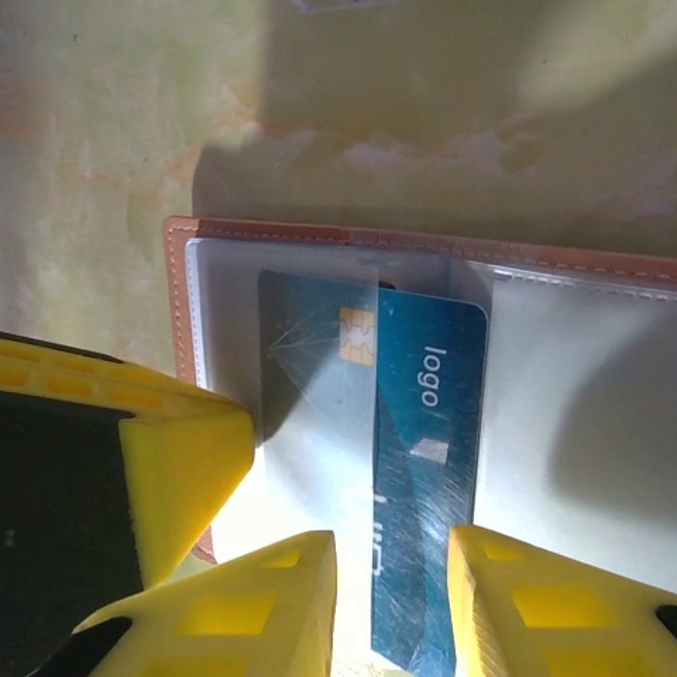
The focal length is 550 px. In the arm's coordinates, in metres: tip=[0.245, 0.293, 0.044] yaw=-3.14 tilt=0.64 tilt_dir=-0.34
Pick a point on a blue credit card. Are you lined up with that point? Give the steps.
Blue credit card: at (421, 466)
Going straight down, the gripper lands at: (447, 504)
Offset right in the picture ≈ -0.006 m
Offset up in the picture ≈ 0.007 m
Picture right, in the arm's axes = (cos(yaw), sin(yaw)) = (cos(-3.14), sin(-3.14)) = (-1.000, -0.002)
Picture up, in the arm's axes = (-sin(yaw), cos(yaw)) = (0.002, -1.000)
Move = offset right × picture right + offset up × picture up = -0.006 × (-1.000, -0.002) + 0.007 × (0.002, -1.000) = (0.006, -0.007) m
New position = tip + move = (0.245, 0.293) + (0.006, -0.007) = (0.251, 0.286) m
Distance to move = √(0.006² + (-0.007)²) = 0.009 m
Lined up (within 0.02 m)? 0.009 < 0.02, so yes
